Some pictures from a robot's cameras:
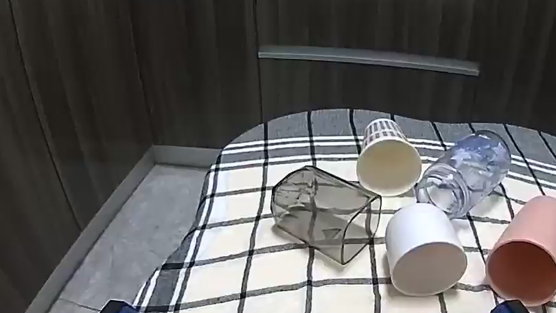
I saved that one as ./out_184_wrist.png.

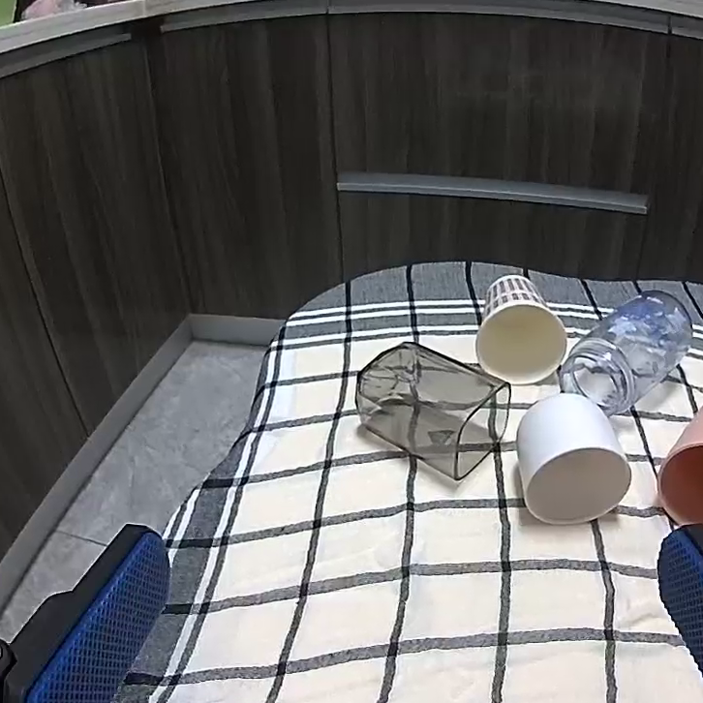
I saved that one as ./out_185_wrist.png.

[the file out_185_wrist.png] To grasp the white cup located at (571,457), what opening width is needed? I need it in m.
about 0.063 meters

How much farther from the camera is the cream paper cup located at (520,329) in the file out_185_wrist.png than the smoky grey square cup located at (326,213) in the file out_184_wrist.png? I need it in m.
0.087 meters

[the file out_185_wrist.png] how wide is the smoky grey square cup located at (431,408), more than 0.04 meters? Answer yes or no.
yes

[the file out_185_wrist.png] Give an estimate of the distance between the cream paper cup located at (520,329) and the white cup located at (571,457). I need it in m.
about 0.154 meters

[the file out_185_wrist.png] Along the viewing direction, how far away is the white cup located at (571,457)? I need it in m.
about 0.333 meters

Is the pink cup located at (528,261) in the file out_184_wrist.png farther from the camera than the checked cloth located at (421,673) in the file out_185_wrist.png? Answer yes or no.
yes

